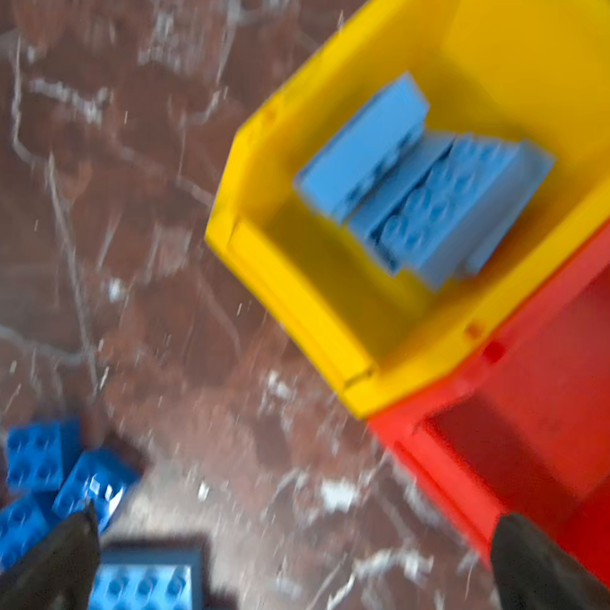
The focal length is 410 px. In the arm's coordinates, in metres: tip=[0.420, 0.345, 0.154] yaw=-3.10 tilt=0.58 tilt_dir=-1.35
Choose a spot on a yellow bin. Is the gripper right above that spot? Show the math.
Yellow bin: pixel (526, 50)
Going straight down, the gripper lands at: (313, 415)
Gap right in the picture ~ 0.104 m
Gap up in the picture ~ 0.167 m
Picture right, in the arm's axes = (cos(yaw), sin(yaw)) = (cos(-3.10), sin(-3.10)) = (-0.999, -0.042)
Picture up, in the arm's axes = (-sin(yaw), cos(yaw)) = (0.042, -0.999)
Move = gap right * picture right + gap up * picture up = 0.104 * (-0.999, -0.042) + 0.167 * (0.042, -0.999) = (-0.097, -0.171) m
Goal = tip + move = (0.420, 0.345) + (-0.097, -0.171) = (0.323, 0.174) m
Length of the move = sqrt((-0.097)**2 + (-0.171)**2) = 0.197 m
Lined up (within 0.02 m)? 0.197 >= 0.02, so no
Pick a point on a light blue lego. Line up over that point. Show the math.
Light blue lego: pixel (379, 133)
Going straight down, the gripper lands at: (313, 415)
Gap right in the picture ~ 0.033 m
Gap up in the picture ~ 0.126 m
Picture right, in the arm's axes = (cos(yaw), sin(yaw)) = (cos(-3.10), sin(-3.10)) = (-0.999, -0.042)
Picture up, in the arm's axes = (-sin(yaw), cos(yaw)) = (0.042, -0.999)
Move = gap right * picture right + gap up * picture up = 0.033 * (-0.999, -0.042) + 0.126 * (0.042, -0.999) = (-0.028, -0.127) m
Goal = tip + move = (0.420, 0.345) + (-0.028, -0.127) = (0.392, 0.218) m
Length of the move = sqrt((-0.028)**2 + (-0.127)**2) = 0.130 m
Already lined up (within 0.02 m)? 0.130 >= 0.02, so no
